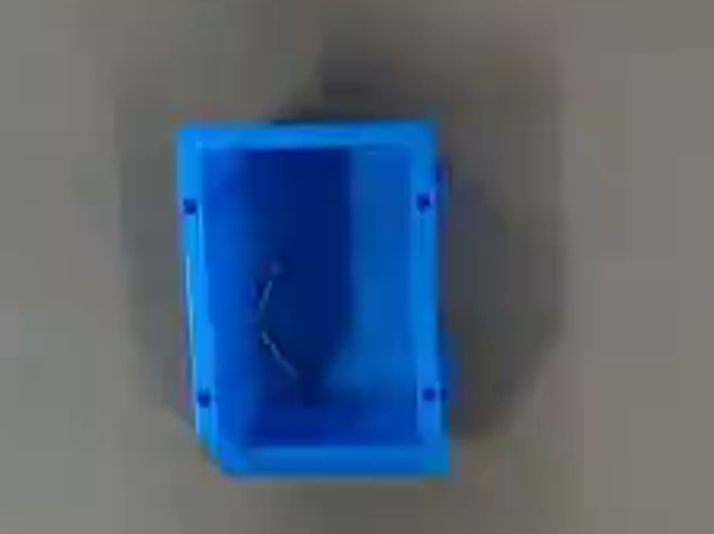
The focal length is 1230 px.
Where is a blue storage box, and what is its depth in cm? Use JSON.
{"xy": [311, 222], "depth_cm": 61.8}
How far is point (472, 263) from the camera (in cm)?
62.1
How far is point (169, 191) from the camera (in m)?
0.619
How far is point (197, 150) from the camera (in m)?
0.536
